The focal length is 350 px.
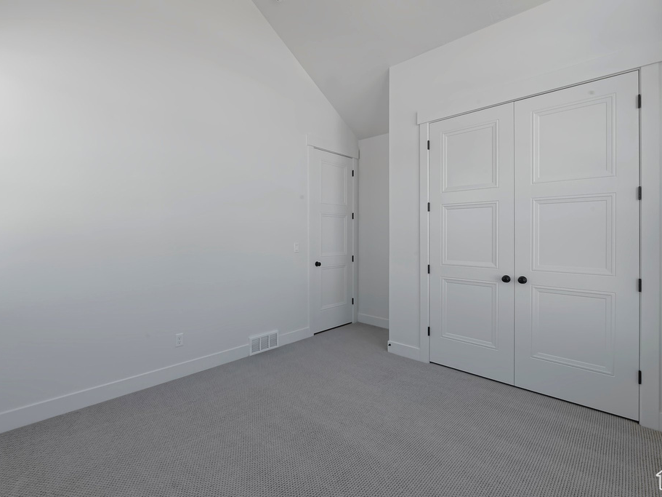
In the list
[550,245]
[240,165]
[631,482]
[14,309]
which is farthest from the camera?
[240,165]

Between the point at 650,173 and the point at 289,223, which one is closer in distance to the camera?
the point at 650,173

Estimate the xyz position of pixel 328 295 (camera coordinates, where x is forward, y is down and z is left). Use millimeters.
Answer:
(4682, 624, 45)

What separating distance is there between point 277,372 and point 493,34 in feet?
11.5

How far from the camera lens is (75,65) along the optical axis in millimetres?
2515

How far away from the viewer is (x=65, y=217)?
2.49 m

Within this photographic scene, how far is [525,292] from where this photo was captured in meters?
2.95

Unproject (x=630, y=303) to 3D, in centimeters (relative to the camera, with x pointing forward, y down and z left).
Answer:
(249, 37, -202)

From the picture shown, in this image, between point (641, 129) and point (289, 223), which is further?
point (289, 223)

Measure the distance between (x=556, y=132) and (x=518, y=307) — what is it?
4.56 ft

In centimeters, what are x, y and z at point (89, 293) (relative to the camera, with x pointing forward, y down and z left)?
(261, 34, 183)

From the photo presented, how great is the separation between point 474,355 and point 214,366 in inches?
95.8

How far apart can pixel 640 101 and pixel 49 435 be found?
4416 millimetres

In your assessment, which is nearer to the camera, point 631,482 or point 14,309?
point 631,482

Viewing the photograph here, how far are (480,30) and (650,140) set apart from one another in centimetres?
158

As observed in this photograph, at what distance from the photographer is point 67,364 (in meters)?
2.50

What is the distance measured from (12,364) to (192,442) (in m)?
1.35

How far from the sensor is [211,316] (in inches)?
134

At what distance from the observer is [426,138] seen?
349cm

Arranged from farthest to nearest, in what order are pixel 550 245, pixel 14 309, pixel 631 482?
pixel 550 245
pixel 14 309
pixel 631 482

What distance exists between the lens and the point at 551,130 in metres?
2.79

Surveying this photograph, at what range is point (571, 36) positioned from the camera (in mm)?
2677

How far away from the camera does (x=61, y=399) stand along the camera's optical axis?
246 cm
